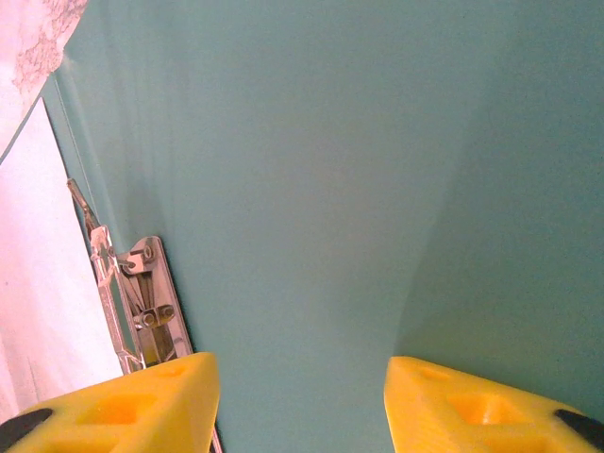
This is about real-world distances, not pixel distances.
Operator: Please determine how far apart point (97,121) and point (377,343) are.
Robot: approximately 161 millimeters
Operator: If I'm looking through this camera, how far away is point (286,47)?
Robot: approximately 97 millimeters
Operator: Depth of point (317,233) from the viewer?
Robot: approximately 100 millimeters
Operator: Please estimate how far point (6,295) lies from point (344,302).
Robot: approximately 387 millimeters
Operator: Which one's further back, point (97,121) or point (344,302)?
Robot: point (97,121)
Operator: Next, the distance between point (169,308) and point (286,47).
Robot: approximately 104 millimeters
Operator: Point (169,308) or point (6,295): which one is farther away from the camera?
Robot: point (6,295)
Operator: the depth at point (377,343)?
Robot: approximately 93 millimeters
